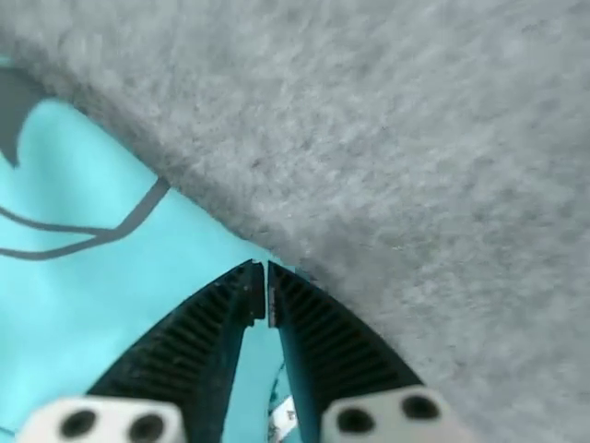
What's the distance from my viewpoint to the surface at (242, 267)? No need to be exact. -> About 13 cm.
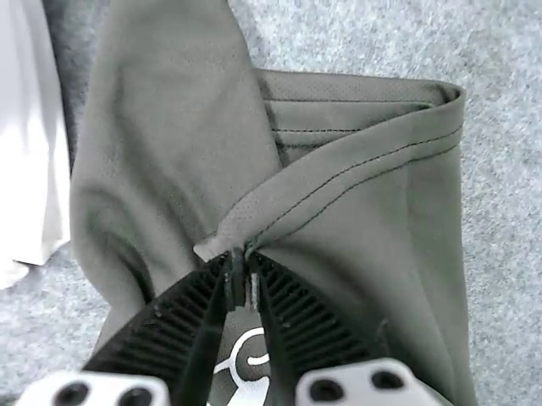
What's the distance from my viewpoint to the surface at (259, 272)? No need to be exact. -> About 12 cm.
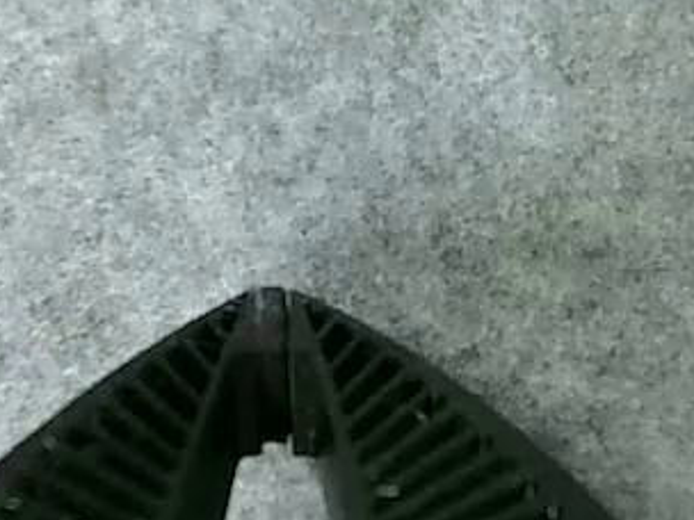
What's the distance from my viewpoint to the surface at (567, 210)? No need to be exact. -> About 13 cm.
